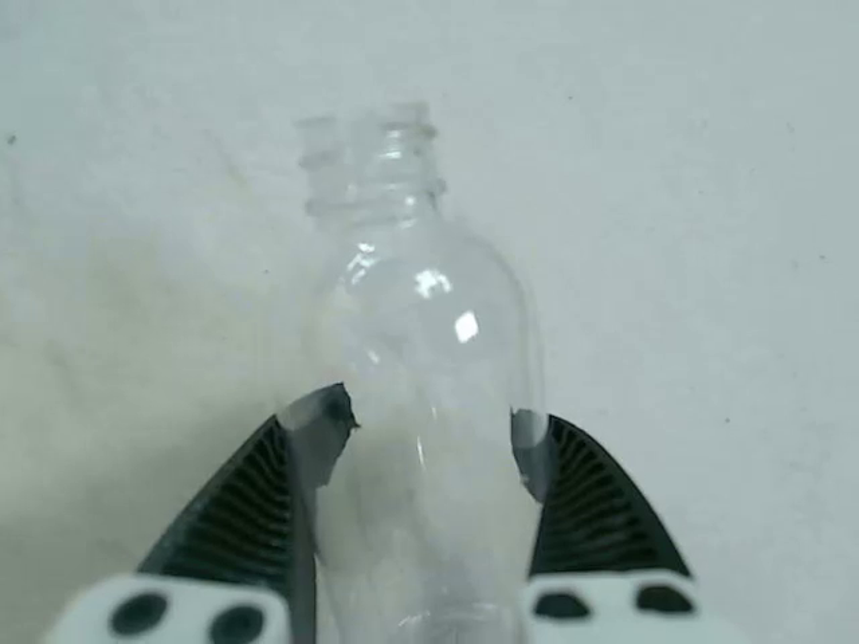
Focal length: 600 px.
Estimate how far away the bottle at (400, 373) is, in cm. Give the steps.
Physical span: about 5.6 cm
Endpoints: (318, 375), (538, 372)
Span in the image = sqrt((538 - 318)^2 + (375 - 372)^2) = 220 px
Distance from the camera = focal length * physical span / span in the image = 600 * 5.6 / 220 = 15.3 cm
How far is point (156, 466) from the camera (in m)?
0.12
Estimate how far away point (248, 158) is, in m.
0.14
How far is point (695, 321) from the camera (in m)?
0.18
